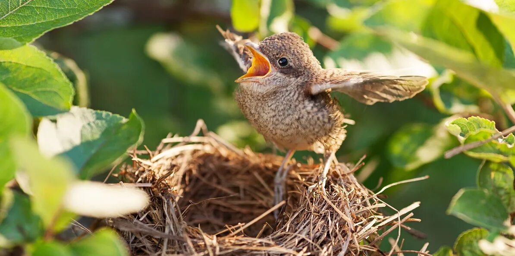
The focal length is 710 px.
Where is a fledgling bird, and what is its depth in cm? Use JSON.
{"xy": [303, 95], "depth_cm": 26.9}
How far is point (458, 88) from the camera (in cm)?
31.3
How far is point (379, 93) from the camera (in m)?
0.270
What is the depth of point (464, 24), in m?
0.264
